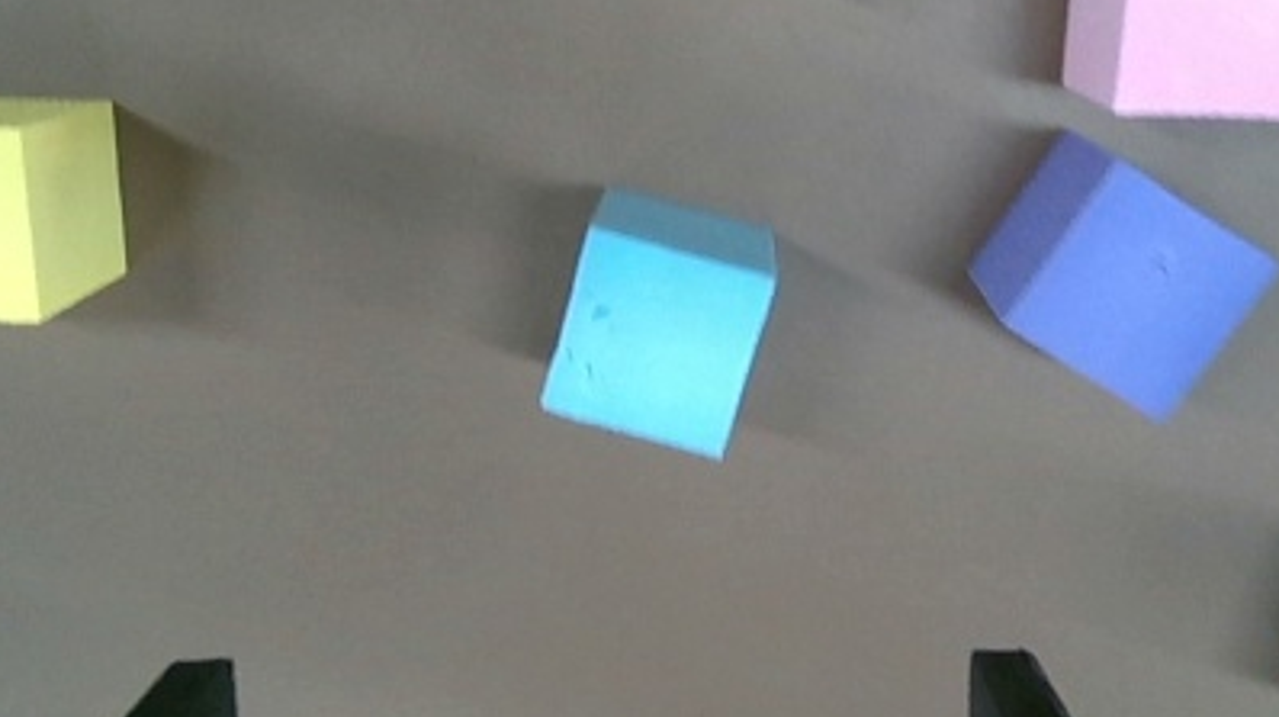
What width must the gripper clear to close on the purple block at (1103, 268)? A rough figure will do. -> 76 mm.
